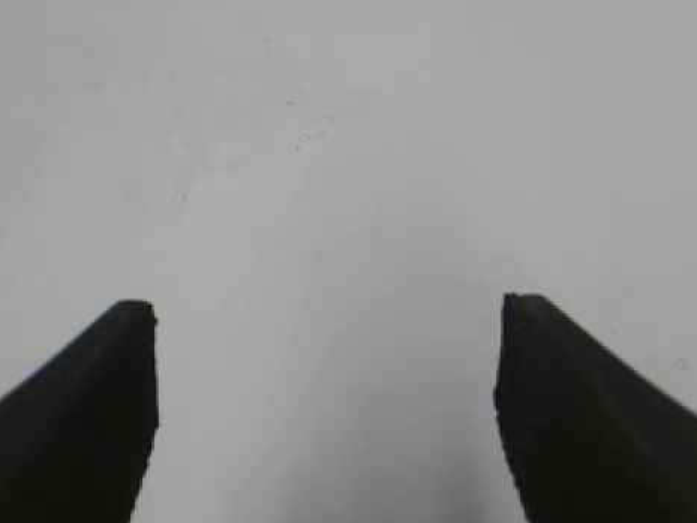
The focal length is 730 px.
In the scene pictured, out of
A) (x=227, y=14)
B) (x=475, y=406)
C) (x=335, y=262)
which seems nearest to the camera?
(x=475, y=406)

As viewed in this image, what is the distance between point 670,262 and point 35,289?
0.343 m

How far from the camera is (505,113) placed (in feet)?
1.528

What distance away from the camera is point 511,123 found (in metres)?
0.460

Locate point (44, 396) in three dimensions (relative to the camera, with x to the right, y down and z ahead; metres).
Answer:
(-0.036, 0.016, 0.088)

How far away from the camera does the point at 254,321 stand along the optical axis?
387 mm

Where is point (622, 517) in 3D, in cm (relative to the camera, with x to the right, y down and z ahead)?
(2.9, 2.7, 8.1)

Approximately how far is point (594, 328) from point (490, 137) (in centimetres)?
13.6

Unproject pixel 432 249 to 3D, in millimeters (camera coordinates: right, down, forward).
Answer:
(47, -7, 411)

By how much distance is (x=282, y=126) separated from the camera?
1.503 ft

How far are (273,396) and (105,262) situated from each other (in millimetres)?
123

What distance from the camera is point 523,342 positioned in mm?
109

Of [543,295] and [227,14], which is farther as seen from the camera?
[227,14]

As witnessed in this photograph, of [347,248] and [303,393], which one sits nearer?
[303,393]

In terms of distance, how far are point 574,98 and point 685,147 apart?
7.3 cm

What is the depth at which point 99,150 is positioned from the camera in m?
0.447

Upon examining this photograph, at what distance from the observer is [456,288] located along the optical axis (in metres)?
0.398

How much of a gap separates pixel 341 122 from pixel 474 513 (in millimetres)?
241

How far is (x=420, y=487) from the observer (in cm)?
34.4

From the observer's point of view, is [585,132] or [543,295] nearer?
[543,295]

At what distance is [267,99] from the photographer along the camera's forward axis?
1.544 ft

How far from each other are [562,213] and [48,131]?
317 mm

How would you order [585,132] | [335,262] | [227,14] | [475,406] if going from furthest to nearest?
[227,14] > [585,132] > [335,262] > [475,406]
